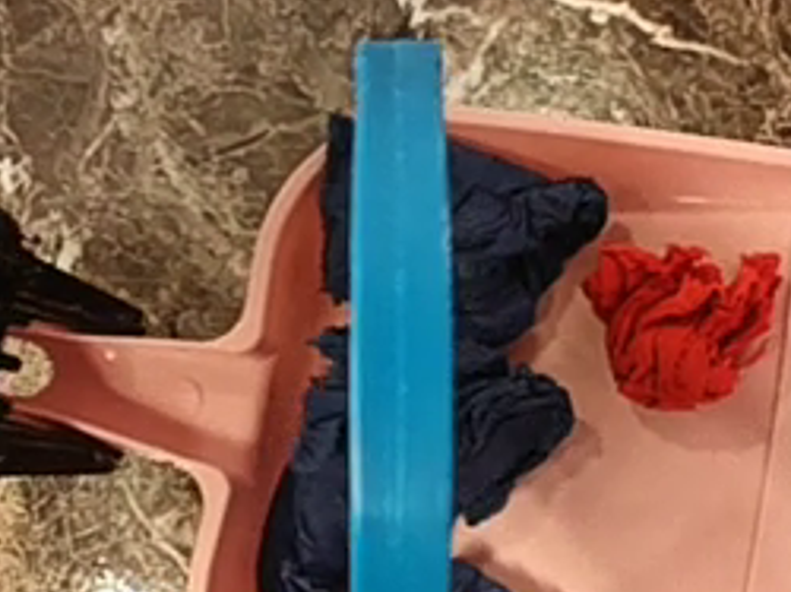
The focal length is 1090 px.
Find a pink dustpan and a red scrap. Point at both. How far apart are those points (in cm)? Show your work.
Pink dustpan: pixel (669, 536), depth ≈ 21.7 cm
Red scrap: pixel (685, 330), depth ≈ 21.5 cm
Difference in the image plane ≈ 4.3 cm
Depth difference = 21.7 − 21.5 = 0.2 cm
Total distance = √(difference in the image plane² + depth difference²) = √(4.3² + 0.2²) = 4.3 cm
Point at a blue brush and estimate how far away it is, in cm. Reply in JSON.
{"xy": [403, 349], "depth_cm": 8.1}
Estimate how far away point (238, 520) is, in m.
0.22
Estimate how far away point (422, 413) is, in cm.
8.0
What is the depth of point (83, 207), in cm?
30.4
